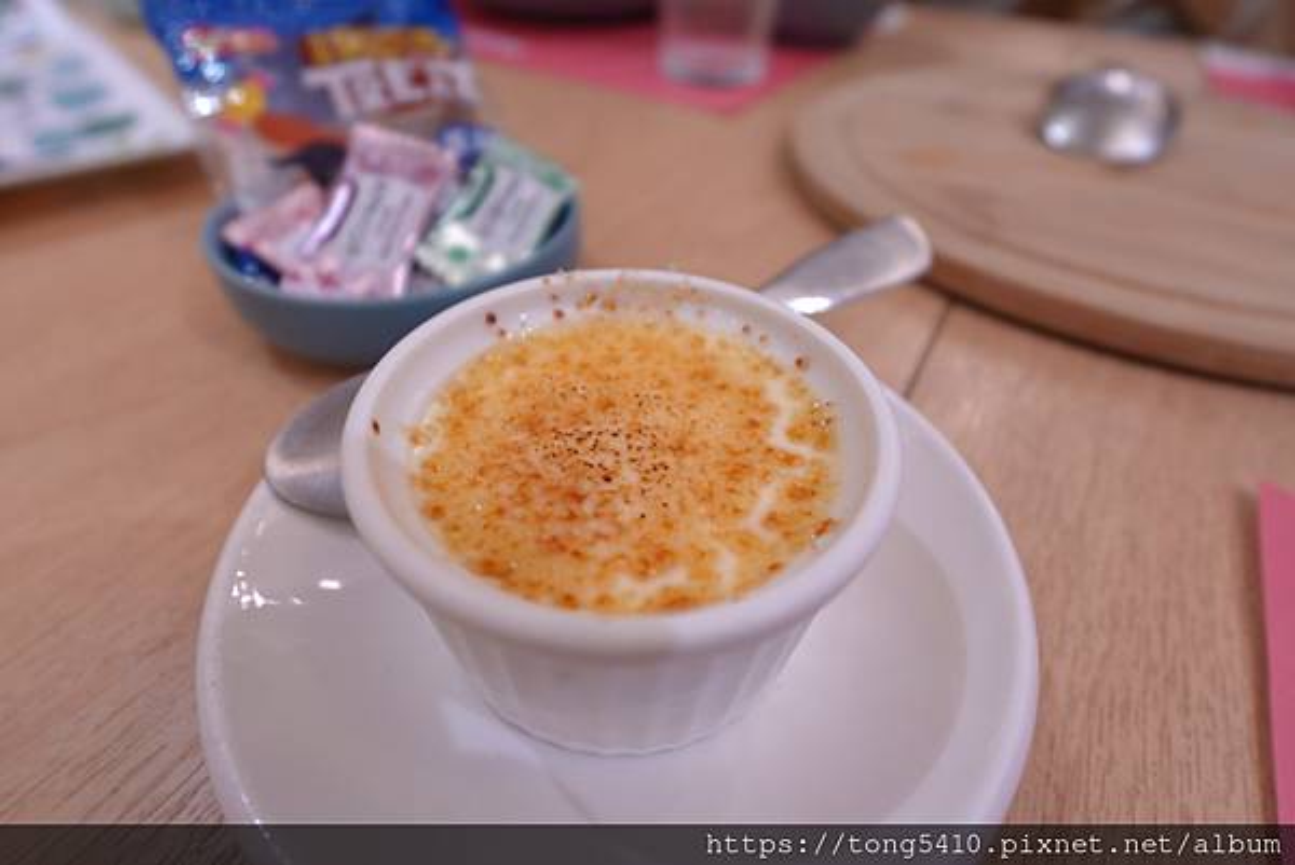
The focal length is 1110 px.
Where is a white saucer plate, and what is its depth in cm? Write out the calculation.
Location: (799, 747)
Edge pixels: (203, 702), (1032, 676)
Apparent span = sqrt((1032 - 203)^2 + (702 - 676)^2) = 829 px
Actual span ≈ 13.6 cm
Depth = focal length * actual span / apparent span = 1110 * 13.6 / 829 = 18.2 cm
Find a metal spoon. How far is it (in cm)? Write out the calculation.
Location: (791, 287)
Edge pixels: (266, 469), (927, 242)
Apparent span = sqrt((927 - 266)^2 + (469 - 242)^2) = 699 px
Actual span ≈ 15.8 cm
Depth = focal length * actual span / apparent span = 1110 * 15.8 / 699 = 25.1 cm
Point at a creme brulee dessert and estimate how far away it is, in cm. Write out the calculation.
Location: (629, 464)
Edge pixels: (417, 464), (836, 464)
Apparent span = 836 - 417 = 419 px
Actual span ≈ 7.5 cm
Depth = focal length * actual span / apparent span = 1110 * 7.5 / 419 = 19.9 cm
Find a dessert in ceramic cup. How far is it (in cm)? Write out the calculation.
Location: (648, 611)
Edge pixels: (346, 495), (894, 503)
Apparent span = sqrt((894 - 346)^2 + (503 - 495)^2) = 548 px
Actual span ≈ 9.0 cm
Depth = focal length * actual span / apparent span = 1110 * 9.0 / 548 = 18.2 cm
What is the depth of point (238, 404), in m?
0.263
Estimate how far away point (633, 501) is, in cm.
19.2
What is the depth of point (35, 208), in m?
0.340
